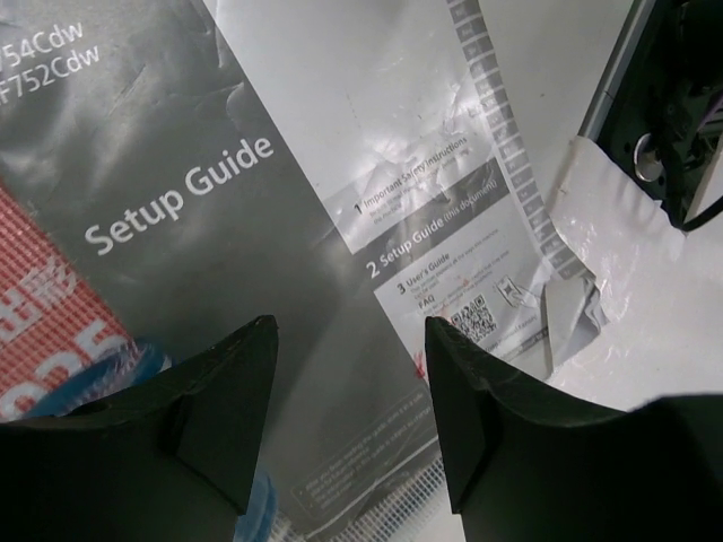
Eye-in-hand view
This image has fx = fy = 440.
Q: How far to the side of the end effector does the Canon setup guide near [181, 203] lie (millimeters)? Return JSON. Positive means right.
A: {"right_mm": -58}
Q: Would a 15 millimeters advance of the TCP along its approach vector fall short of the Canon setup guide near [181, 203]? Return JSON.
A: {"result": true}
